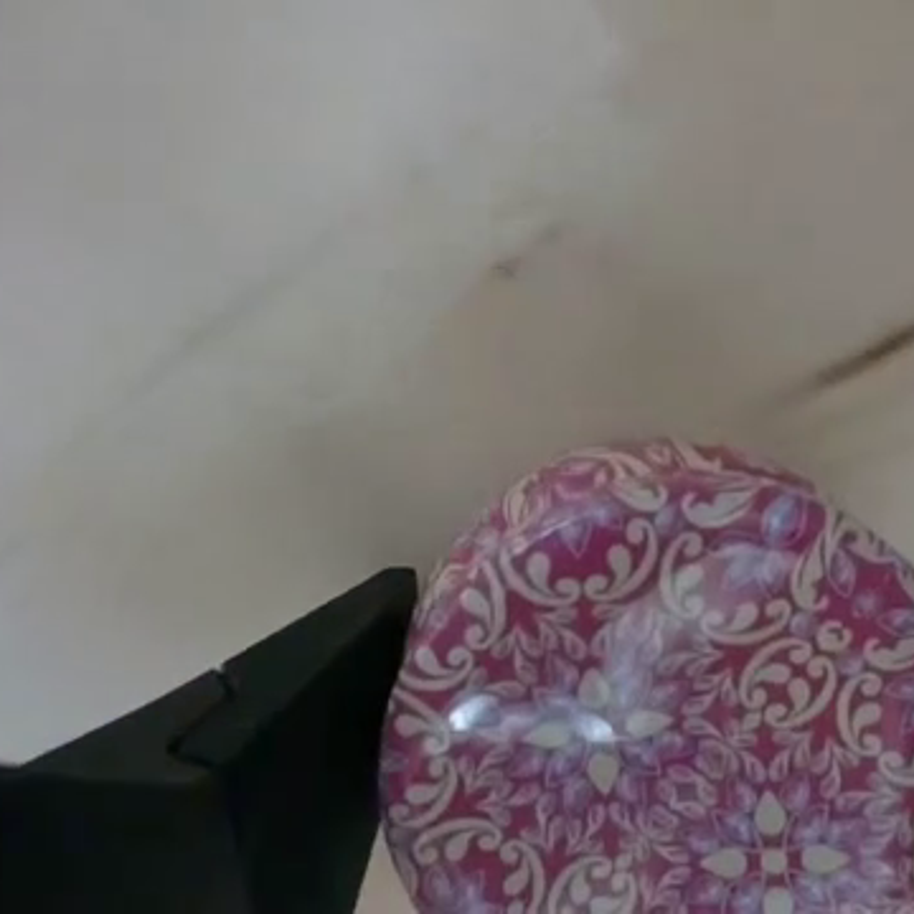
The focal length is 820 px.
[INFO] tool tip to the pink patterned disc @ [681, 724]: 32 millimeters
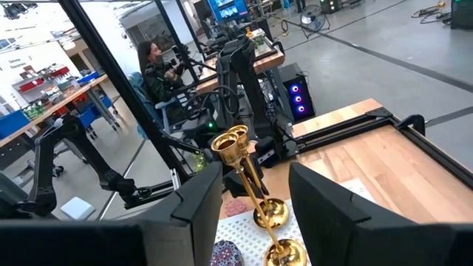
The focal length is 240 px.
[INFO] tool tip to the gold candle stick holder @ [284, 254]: 324 millimeters
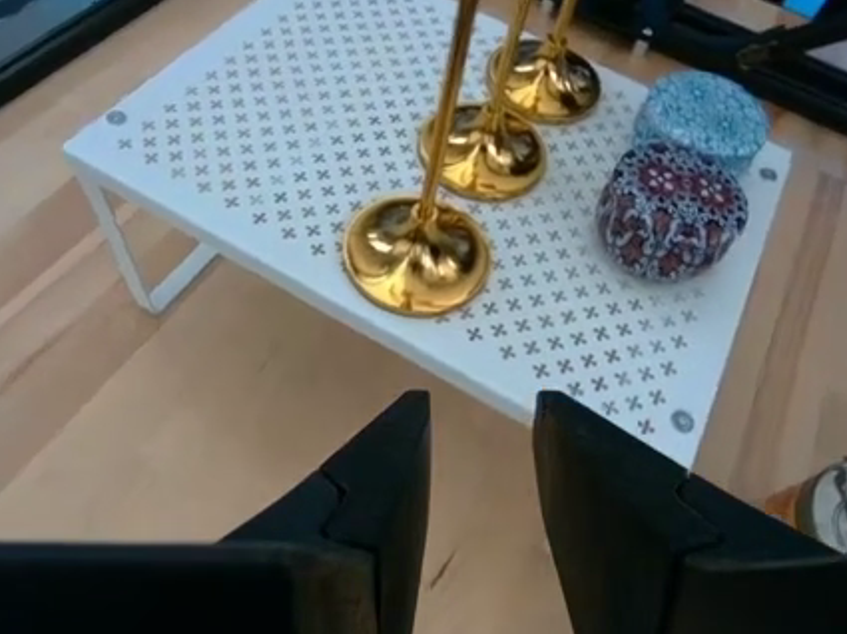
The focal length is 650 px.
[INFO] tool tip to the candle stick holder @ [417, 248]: 178 millimeters
